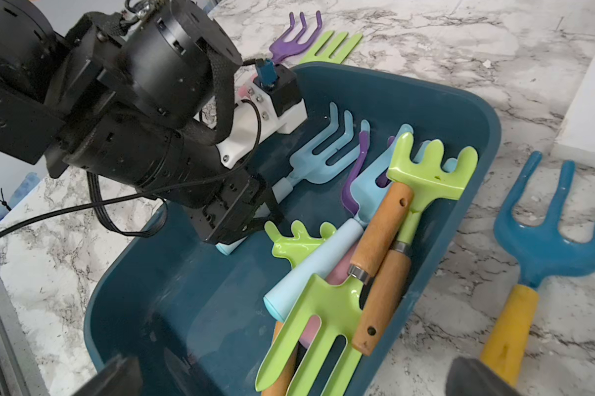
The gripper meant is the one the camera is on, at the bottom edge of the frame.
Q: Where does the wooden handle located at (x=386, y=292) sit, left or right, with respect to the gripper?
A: right
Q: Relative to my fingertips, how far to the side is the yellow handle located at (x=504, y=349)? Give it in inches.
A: 5.7 inches to the right
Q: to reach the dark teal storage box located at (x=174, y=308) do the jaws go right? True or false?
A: false
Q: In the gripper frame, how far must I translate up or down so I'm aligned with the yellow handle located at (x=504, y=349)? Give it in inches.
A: 3.9 inches down
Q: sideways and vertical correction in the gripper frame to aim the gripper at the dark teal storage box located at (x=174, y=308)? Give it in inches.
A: 4.6 inches to the left, 6.8 inches down
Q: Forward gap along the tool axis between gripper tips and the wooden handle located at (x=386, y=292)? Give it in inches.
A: about 5.4 inches
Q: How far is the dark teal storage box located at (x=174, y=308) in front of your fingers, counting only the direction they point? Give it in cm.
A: about 20.0 centimetres
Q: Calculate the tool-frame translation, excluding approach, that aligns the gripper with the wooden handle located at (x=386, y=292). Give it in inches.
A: 3.1 inches to the right, 3.6 inches down
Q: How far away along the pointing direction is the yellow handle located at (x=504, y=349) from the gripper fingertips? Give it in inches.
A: about 3.7 inches
